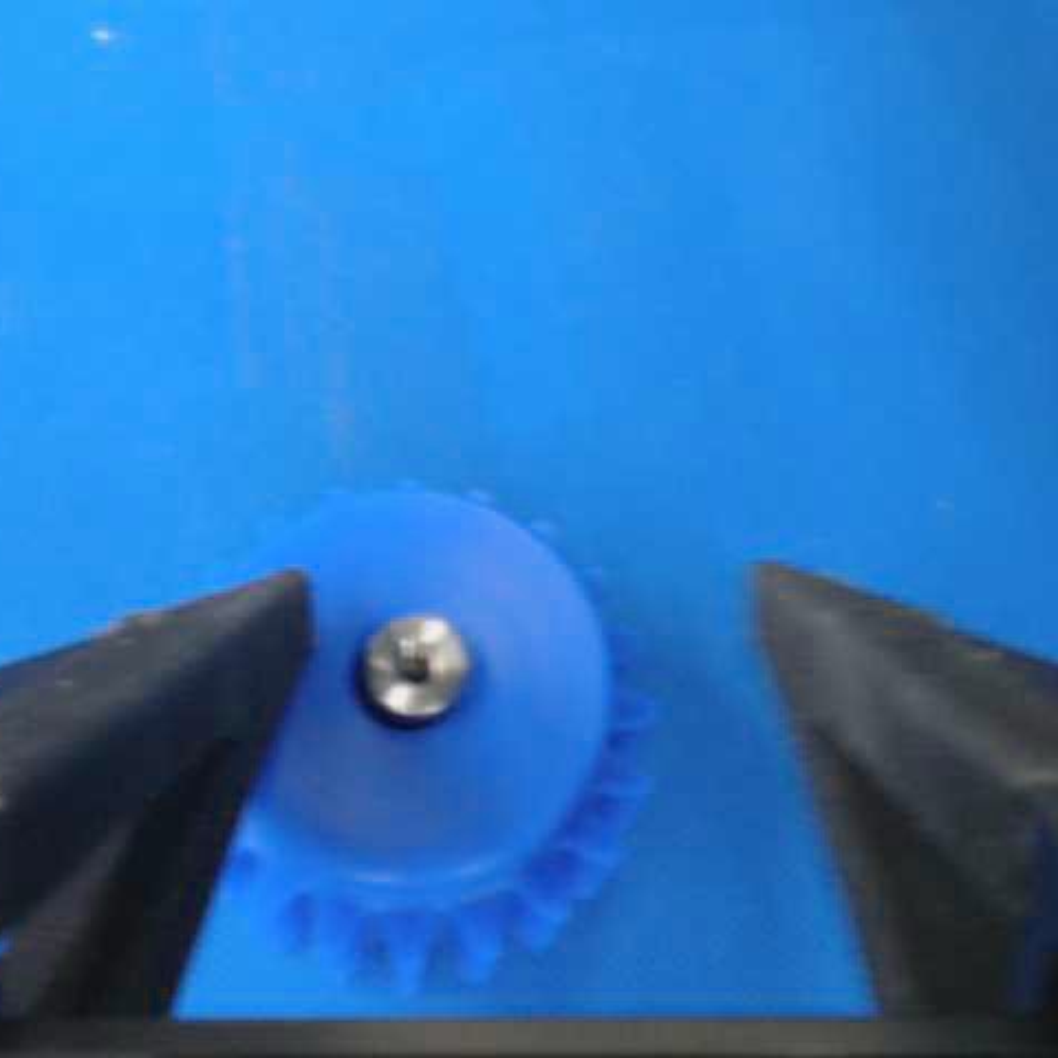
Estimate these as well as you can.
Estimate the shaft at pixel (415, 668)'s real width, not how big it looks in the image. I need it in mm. I'd put it at 12 mm.
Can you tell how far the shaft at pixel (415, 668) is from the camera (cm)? Somewhere near 15.9 cm.
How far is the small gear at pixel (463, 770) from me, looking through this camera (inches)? I'd say 6.2 in.
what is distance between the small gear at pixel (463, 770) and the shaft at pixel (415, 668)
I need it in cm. 1.2 cm or so.
